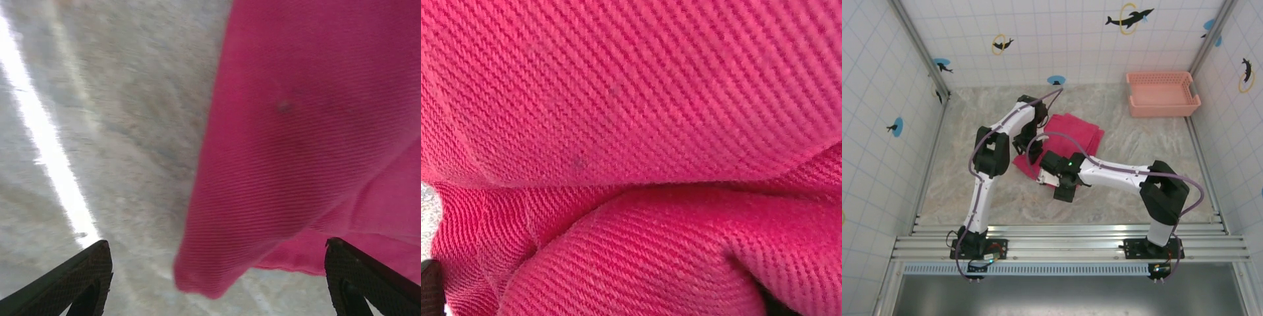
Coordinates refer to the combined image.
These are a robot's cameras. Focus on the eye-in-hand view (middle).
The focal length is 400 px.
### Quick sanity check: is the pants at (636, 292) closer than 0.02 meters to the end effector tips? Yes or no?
no

